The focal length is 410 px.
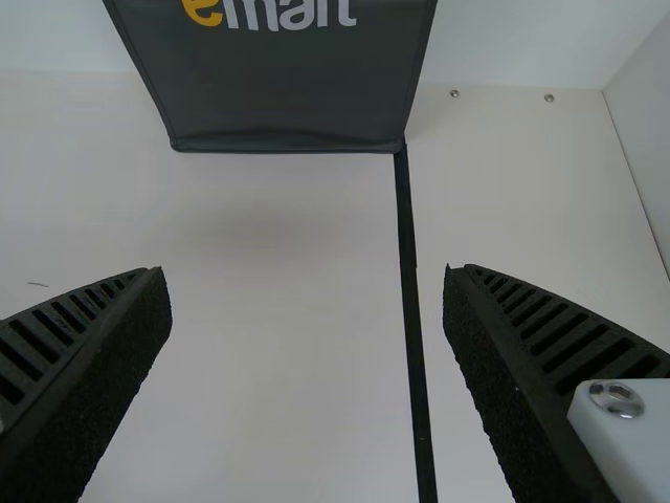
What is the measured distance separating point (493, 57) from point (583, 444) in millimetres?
606

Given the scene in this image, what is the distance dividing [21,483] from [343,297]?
39.5 centimetres

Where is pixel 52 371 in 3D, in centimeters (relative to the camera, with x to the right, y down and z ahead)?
(-5.1, 2.2, 7.3)

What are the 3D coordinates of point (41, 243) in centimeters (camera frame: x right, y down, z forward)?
(-33.6, -0.9, 46.4)

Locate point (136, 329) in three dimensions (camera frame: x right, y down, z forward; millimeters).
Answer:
(-47, 18, 96)

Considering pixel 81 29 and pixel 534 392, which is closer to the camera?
pixel 534 392

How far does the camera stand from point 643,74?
0.531 meters

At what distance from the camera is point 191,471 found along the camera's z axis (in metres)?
0.375

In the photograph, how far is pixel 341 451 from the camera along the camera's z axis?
38.9 centimetres

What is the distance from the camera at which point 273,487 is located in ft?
1.224

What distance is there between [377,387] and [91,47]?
0.564 metres

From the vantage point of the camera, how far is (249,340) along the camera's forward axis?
42.9 centimetres

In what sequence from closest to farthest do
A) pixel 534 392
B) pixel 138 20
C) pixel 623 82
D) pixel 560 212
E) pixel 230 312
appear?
pixel 534 392 → pixel 138 20 → pixel 230 312 → pixel 560 212 → pixel 623 82

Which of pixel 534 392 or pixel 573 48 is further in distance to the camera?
pixel 573 48

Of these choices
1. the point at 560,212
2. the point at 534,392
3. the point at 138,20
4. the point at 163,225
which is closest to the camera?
the point at 534,392

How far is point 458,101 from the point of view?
1.921ft

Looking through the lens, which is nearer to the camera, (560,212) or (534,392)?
(534,392)

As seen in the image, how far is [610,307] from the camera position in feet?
1.524

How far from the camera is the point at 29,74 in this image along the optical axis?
0.568 metres

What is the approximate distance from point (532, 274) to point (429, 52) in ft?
1.055

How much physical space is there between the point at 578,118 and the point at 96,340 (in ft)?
2.203

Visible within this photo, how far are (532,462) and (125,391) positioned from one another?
0.270 ft

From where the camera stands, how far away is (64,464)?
69 millimetres
